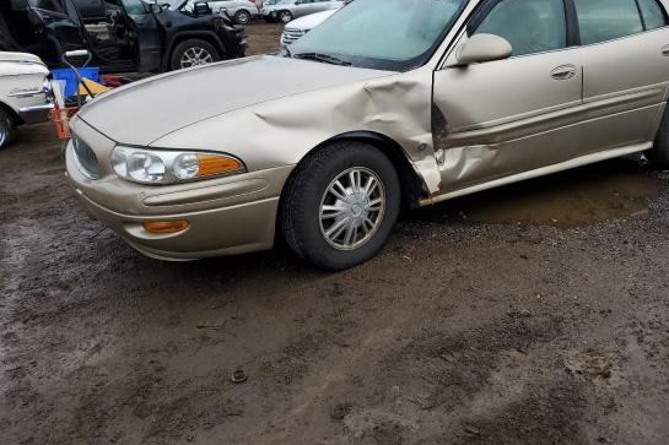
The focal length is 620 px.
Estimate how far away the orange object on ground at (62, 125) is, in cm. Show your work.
Opposite edges: (63, 107), (63, 139)
Real span ~ 30.6 cm
Apparent span = 139 - 107 = 32 px
Depth = focal length * real span / apparent span = 620 * 30.6 / 32 = 592.9 cm
